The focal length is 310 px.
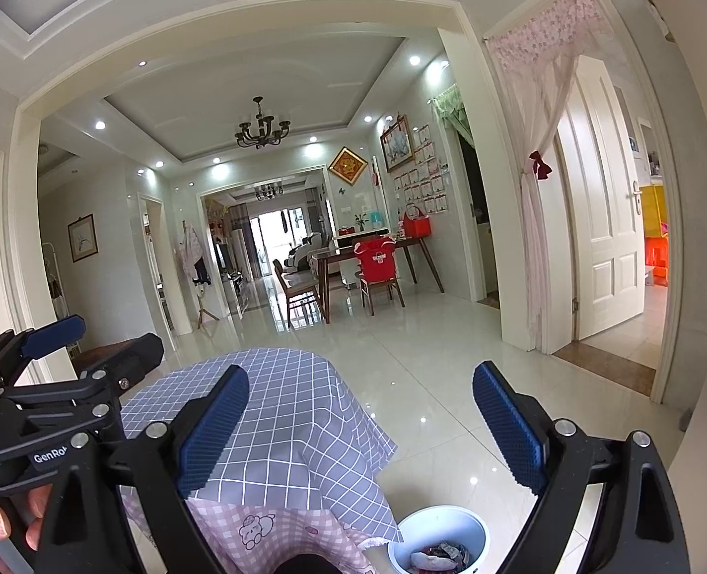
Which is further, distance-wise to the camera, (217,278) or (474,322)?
(217,278)

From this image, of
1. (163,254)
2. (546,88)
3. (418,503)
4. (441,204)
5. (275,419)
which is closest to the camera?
(275,419)

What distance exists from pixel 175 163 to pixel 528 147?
4361mm

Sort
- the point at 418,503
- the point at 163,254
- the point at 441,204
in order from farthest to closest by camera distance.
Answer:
the point at 163,254, the point at 441,204, the point at 418,503

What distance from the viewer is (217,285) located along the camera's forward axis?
4.402 m

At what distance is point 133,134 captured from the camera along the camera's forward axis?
96.64 inches

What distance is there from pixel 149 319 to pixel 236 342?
1104 mm

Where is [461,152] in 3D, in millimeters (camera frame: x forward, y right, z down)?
(2597, 1031, -1299)

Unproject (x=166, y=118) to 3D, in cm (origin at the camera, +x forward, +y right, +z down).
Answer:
(256.0, -209.7, -189.0)

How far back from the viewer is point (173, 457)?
6.0 centimetres

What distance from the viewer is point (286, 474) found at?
37.8 centimetres

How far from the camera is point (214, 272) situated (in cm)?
436.6

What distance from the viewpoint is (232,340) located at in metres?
3.452

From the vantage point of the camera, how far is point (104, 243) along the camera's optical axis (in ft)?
8.852

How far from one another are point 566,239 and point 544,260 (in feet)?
0.726

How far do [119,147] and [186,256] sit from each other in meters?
1.976

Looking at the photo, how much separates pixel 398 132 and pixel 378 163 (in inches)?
35.00

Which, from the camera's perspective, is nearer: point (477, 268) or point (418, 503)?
point (418, 503)

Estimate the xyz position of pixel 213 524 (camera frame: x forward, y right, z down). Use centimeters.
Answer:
(29.8, -20.0, 33.1)

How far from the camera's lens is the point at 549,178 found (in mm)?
1388

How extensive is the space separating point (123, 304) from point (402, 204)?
3740 millimetres

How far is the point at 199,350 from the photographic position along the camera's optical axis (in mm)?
3301

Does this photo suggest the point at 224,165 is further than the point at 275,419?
Yes
